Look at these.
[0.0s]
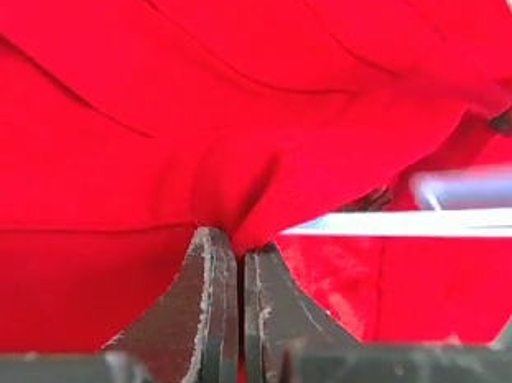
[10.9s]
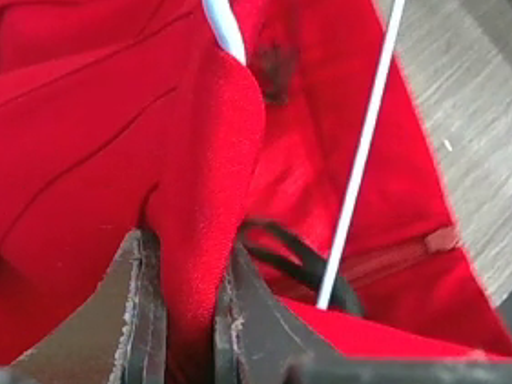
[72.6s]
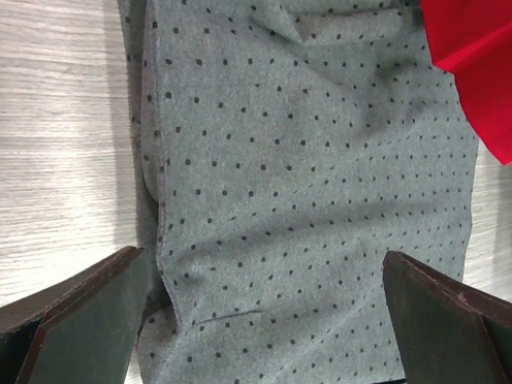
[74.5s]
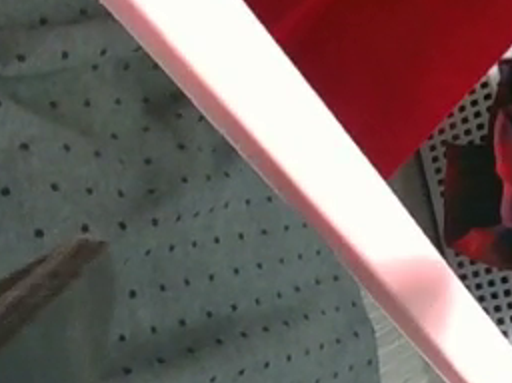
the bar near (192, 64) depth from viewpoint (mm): 113
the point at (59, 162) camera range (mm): 371
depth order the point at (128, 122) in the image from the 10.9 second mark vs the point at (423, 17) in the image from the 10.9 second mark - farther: point at (423, 17) in the image from the 10.9 second mark
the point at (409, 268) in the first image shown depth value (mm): 336
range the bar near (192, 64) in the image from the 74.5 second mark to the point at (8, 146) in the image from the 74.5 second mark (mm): 260
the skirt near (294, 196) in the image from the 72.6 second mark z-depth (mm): 332
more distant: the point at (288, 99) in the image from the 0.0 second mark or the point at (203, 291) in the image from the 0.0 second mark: point at (288, 99) in the image from the 0.0 second mark
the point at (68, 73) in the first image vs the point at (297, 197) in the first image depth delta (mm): 90
